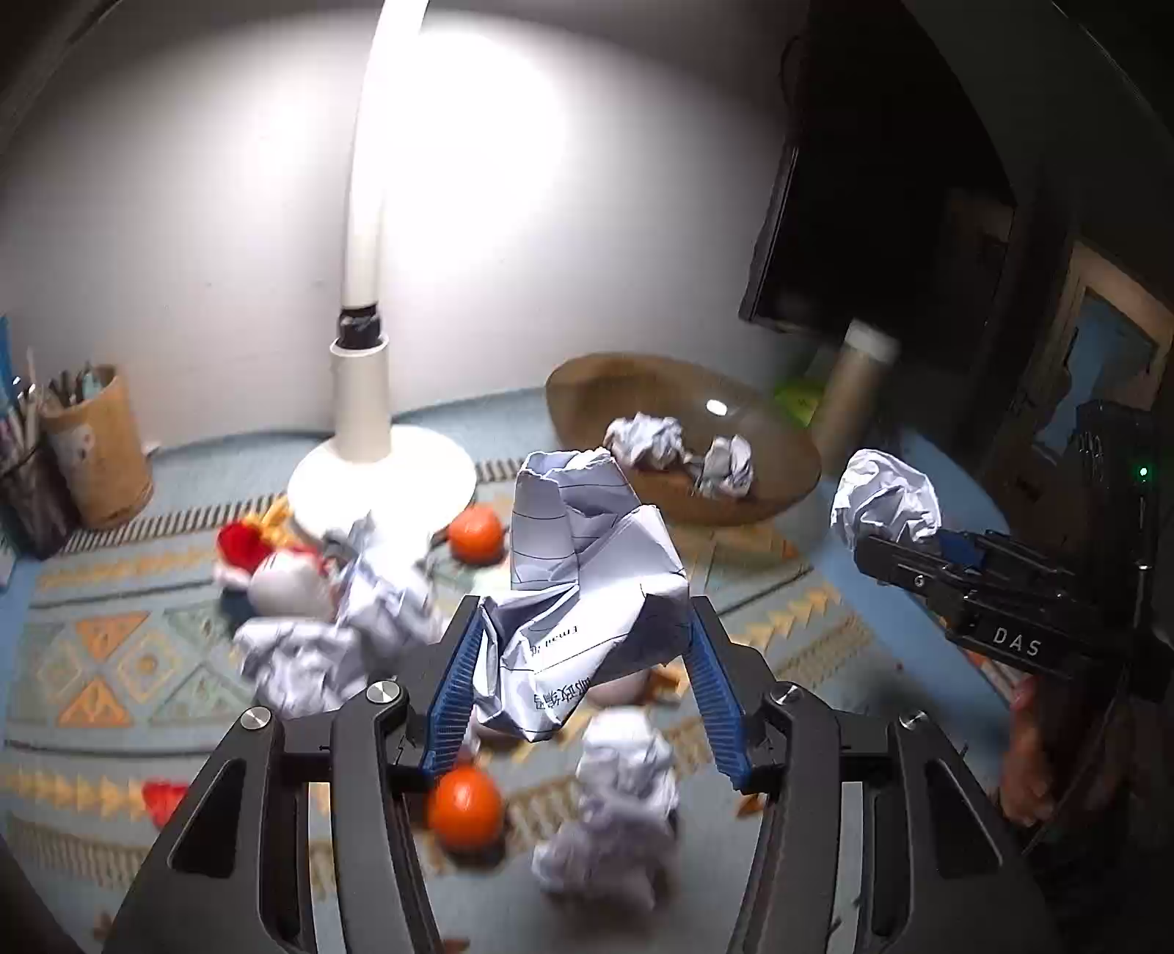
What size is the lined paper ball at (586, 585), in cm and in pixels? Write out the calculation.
Real span ≈ 6.9 cm
Opposite edges: (574, 711), (601, 448)
Span in the image = √((601 − 574)² + (711 − 448)²) = 264 px
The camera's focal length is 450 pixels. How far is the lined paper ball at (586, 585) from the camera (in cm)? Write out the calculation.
Distance = focal length × real span / span in the image = 450 × 6.9 / 264 = 11.8 cm
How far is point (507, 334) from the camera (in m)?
0.42
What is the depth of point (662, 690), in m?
0.24
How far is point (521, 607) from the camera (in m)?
0.12
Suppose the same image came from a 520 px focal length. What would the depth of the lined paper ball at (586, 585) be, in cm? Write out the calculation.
Distance = focal length × real span / span in the image = 520 × 6.9 / 264 = 13.6 cm
